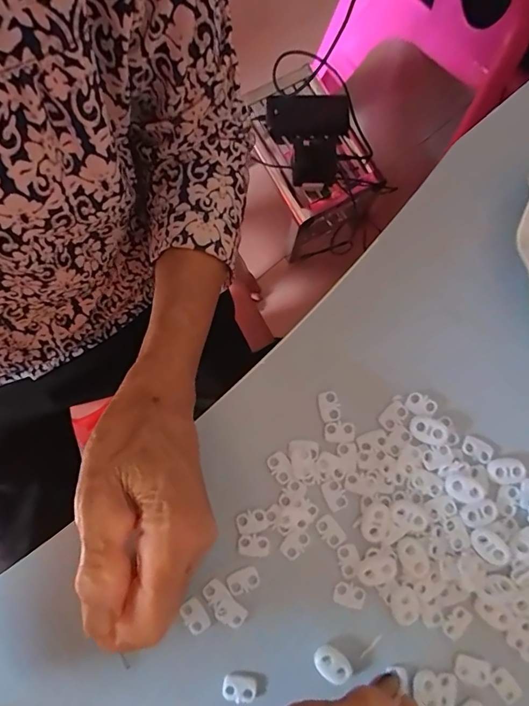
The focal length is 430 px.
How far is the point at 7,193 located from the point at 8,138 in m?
0.026

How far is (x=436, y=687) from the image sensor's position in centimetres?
23.7

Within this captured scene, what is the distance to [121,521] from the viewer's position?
0.188 m

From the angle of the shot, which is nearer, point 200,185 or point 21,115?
point 21,115

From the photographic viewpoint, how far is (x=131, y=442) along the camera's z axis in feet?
0.656

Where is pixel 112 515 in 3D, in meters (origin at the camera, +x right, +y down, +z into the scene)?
(-0.067, 0.071, 0.187)

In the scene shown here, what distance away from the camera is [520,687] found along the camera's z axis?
0.241 m

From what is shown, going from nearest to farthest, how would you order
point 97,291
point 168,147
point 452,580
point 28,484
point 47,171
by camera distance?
point 47,171
point 452,580
point 168,147
point 97,291
point 28,484

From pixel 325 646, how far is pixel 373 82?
1952 mm

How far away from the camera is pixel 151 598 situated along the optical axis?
181mm

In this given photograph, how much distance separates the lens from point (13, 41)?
0.167 metres

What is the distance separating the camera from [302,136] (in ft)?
2.856

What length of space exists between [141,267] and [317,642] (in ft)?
1.017

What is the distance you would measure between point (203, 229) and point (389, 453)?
0.184 meters

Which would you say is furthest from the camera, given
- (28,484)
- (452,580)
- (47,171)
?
(28,484)

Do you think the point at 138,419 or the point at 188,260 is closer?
the point at 138,419

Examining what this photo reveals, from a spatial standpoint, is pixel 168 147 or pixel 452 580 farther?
pixel 168 147

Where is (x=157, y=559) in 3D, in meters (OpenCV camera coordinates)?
(-0.046, 0.089, 0.183)

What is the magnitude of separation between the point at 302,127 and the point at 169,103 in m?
0.703

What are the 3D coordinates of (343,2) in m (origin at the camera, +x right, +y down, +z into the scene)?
(0.154, -0.682, 0.833)

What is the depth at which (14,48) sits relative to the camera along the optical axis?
170mm

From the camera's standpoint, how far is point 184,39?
219 millimetres

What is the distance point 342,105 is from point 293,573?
2.860 feet
